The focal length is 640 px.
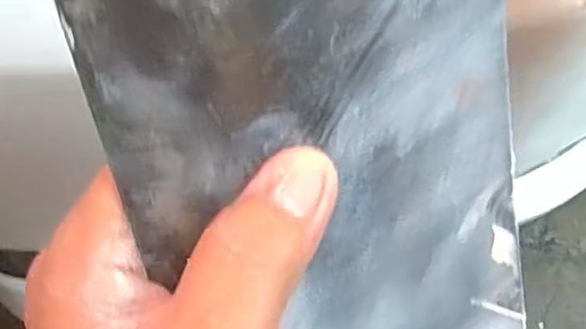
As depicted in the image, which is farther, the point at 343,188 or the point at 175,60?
the point at 343,188

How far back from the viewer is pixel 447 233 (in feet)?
0.56

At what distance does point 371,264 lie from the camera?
0.557 feet

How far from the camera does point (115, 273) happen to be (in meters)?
0.14

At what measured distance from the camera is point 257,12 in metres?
0.14

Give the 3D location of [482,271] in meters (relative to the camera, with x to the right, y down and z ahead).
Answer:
(0.053, 0.030, 0.180)

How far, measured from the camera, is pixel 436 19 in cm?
14.7

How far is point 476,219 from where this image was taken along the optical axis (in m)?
0.17

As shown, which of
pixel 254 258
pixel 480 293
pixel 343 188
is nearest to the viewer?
pixel 254 258

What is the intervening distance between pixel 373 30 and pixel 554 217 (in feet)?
2.83

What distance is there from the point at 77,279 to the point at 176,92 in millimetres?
46

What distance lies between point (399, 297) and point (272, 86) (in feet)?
0.23

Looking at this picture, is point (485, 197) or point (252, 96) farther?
point (485, 197)

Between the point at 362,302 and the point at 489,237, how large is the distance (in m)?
0.04

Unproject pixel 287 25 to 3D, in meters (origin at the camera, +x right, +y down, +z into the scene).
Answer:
(-0.001, -0.030, 0.139)

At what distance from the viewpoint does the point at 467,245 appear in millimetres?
175

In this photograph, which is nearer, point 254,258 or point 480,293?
point 254,258

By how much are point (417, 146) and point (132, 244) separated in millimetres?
72

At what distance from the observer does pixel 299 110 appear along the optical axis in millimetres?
148

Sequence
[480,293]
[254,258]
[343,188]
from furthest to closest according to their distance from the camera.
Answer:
[480,293] > [343,188] > [254,258]

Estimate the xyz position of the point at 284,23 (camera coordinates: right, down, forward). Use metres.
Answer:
(-0.002, -0.031, 0.139)

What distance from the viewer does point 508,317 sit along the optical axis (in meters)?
0.19

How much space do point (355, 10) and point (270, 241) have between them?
0.05 m
